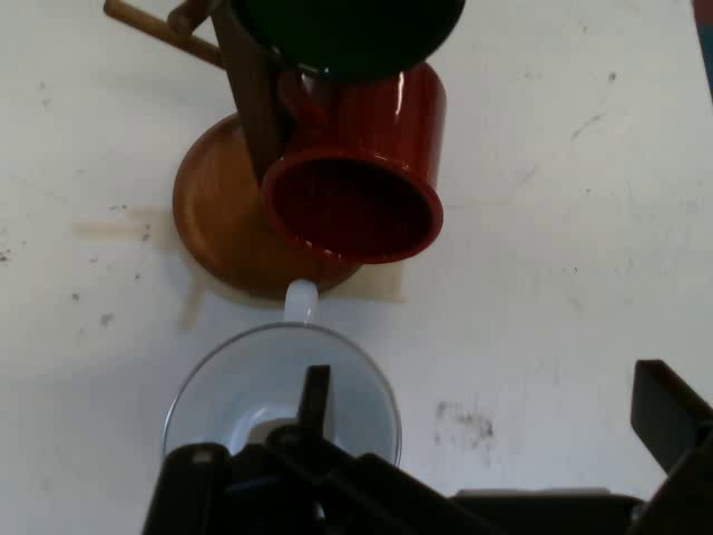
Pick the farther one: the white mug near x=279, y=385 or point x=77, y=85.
point x=77, y=85
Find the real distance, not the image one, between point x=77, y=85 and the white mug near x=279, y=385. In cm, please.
30.4
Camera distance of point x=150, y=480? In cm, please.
39.5
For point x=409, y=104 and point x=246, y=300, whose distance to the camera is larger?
point x=246, y=300
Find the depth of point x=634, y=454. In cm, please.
38.5
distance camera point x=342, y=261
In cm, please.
39.9
